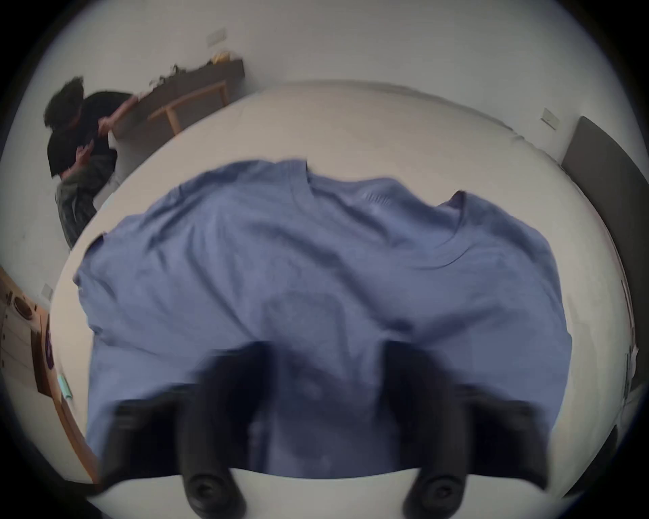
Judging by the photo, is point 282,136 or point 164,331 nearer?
point 164,331

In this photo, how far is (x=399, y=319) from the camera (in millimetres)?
143

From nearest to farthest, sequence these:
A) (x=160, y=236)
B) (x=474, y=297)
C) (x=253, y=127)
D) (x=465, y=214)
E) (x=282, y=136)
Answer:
(x=474, y=297) < (x=465, y=214) < (x=160, y=236) < (x=282, y=136) < (x=253, y=127)

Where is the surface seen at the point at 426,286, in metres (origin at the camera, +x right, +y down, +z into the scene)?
(0.089, 0.022, 0.153)

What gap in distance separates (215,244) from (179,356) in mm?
124

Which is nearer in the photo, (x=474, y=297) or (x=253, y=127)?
(x=474, y=297)

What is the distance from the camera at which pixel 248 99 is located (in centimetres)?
55.2

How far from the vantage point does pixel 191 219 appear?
20.5 centimetres

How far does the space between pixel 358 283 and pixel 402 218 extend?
7.7 centimetres

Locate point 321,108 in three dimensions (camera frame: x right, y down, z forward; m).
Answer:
(-0.008, -0.355, 0.357)

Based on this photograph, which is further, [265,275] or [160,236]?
[160,236]

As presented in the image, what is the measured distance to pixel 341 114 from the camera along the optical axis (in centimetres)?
32.4

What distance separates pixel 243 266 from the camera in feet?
0.57

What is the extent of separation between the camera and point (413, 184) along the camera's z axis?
18.2cm

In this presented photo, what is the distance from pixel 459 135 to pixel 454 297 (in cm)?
39.1

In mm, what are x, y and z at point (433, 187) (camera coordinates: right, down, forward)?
(120, -81, 181)

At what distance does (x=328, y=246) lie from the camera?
6.78 inches

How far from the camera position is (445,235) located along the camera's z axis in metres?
0.17

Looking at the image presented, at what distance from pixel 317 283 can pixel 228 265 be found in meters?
0.09

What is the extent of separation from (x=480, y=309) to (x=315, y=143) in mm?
281

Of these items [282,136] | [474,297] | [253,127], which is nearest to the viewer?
[474,297]

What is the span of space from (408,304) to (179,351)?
0.22 metres

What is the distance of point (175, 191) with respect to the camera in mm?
222
